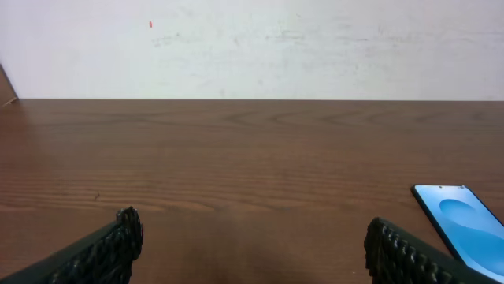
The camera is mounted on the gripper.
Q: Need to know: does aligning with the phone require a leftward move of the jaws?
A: No
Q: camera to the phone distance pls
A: About 29.3 cm
